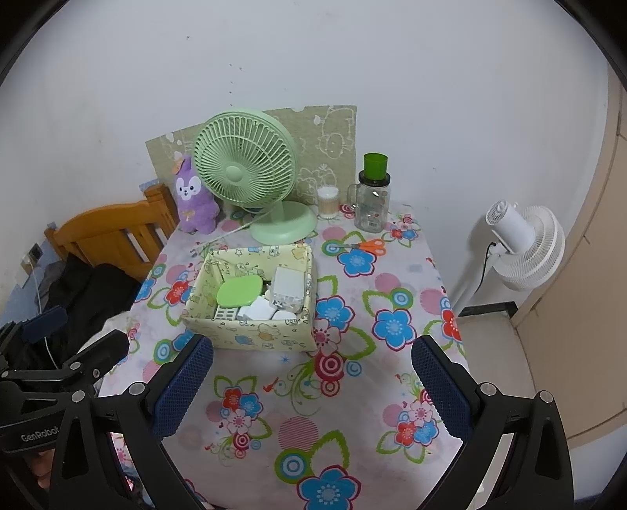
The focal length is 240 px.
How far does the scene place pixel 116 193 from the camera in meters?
0.635

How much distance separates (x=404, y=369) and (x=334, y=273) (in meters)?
0.242

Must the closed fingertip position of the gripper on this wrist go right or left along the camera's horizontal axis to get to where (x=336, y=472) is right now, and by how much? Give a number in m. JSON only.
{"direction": "right", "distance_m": 0.034}

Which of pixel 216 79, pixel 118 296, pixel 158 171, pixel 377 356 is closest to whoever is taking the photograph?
pixel 377 356

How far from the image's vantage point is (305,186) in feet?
2.153

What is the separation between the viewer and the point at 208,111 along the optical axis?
1.591ft

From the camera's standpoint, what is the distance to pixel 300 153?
58.5 centimetres

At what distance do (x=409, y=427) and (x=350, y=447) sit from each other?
92 millimetres

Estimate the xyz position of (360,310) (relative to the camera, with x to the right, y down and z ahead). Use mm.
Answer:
(90, 76, 434)

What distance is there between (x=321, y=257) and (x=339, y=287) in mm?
96

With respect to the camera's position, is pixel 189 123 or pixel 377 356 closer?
pixel 377 356

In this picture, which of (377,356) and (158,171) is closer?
(377,356)

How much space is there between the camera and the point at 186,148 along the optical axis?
557mm

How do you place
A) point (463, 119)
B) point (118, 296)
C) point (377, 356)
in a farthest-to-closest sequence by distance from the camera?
point (118, 296) → point (463, 119) → point (377, 356)

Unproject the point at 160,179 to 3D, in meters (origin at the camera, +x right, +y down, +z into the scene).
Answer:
(-0.478, -0.282, 0.619)

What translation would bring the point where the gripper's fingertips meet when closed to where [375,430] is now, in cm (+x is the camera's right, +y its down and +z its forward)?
(9.2, 19.8, 15.6)

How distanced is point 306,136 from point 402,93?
27.5cm

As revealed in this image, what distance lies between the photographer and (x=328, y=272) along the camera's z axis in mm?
505

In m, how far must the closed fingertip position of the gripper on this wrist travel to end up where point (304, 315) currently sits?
0.192

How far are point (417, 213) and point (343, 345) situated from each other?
0.523 m

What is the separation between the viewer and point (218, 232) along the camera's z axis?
64.1 centimetres

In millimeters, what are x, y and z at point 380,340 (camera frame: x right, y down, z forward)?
(117, 123, 388)

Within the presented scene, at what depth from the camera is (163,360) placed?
38.1 centimetres

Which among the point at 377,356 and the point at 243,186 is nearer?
the point at 377,356

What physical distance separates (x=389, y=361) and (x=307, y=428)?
6.60 inches

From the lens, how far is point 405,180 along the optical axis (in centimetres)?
62.5

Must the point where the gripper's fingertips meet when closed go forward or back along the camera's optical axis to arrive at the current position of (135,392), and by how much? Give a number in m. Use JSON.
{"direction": "back", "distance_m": 0.068}
